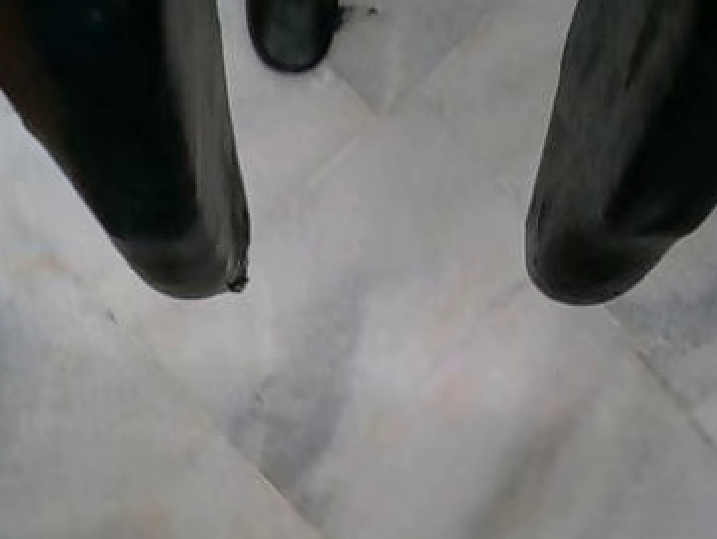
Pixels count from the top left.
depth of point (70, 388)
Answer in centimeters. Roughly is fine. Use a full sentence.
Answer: Point (70, 388) has a depth from the camera of 65 centimeters.
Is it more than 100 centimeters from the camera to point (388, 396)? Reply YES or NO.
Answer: NO
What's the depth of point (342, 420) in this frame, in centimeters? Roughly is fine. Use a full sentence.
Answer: The distance between the lens and point (342, 420) is 67 centimeters.
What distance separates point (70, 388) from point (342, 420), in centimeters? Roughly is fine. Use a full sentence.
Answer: Measured in 3D, the distance from point (70, 388) to point (342, 420) is 23 centimeters.
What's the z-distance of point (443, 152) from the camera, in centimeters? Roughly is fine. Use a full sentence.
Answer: Point (443, 152) is at a depth of 66 centimeters.
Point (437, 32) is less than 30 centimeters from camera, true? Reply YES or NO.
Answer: NO
